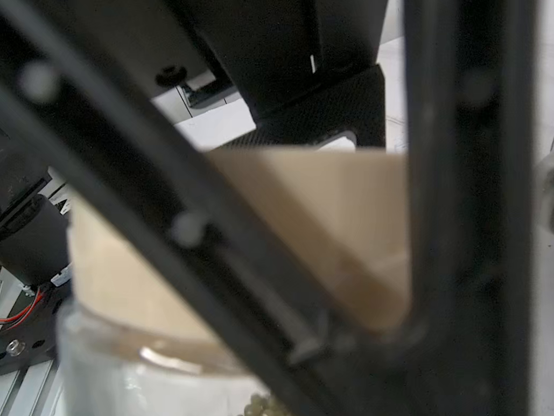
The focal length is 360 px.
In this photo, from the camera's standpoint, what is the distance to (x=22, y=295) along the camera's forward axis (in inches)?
13.46

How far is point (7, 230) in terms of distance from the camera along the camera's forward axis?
0.943 ft

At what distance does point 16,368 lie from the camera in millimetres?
291

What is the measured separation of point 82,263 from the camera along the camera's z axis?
2.27 inches

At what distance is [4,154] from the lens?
286mm

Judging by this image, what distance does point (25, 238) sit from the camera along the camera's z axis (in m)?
0.299

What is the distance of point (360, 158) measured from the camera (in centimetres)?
4.9

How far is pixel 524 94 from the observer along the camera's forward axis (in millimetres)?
36
